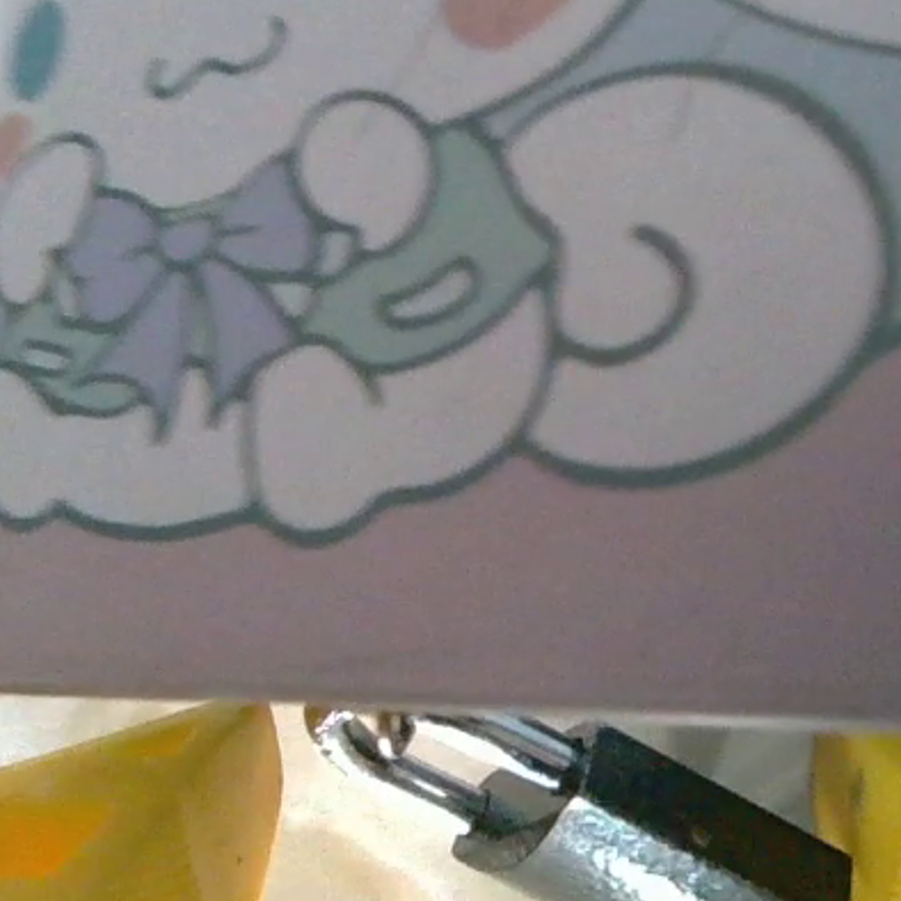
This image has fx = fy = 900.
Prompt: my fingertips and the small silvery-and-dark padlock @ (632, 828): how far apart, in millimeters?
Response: 13 millimeters

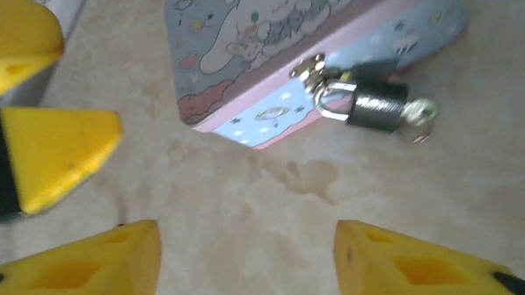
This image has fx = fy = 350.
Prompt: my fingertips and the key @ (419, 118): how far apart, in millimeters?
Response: 154 millimeters

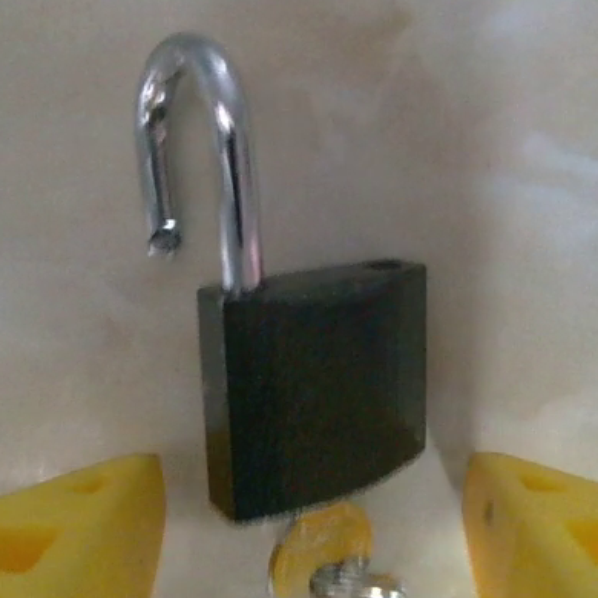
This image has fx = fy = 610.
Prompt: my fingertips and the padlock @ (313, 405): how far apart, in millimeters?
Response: 24 millimeters

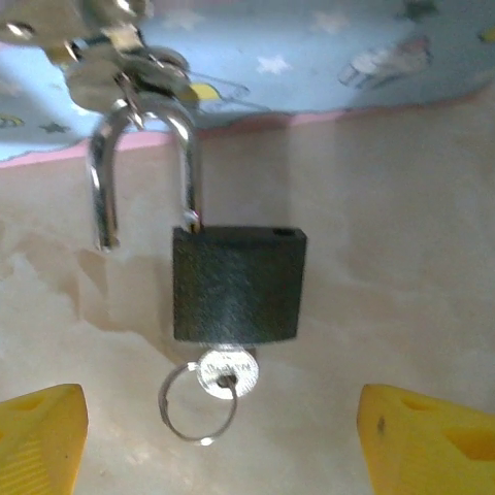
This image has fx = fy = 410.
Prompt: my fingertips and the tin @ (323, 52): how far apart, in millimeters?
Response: 77 millimeters

